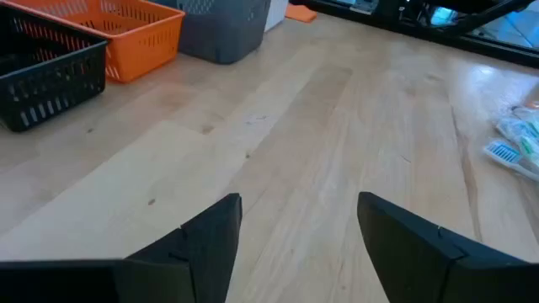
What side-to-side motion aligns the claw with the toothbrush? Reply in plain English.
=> My estimate is 21.8cm to the right.
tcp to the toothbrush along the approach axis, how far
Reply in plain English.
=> About 16.1cm, forward only.
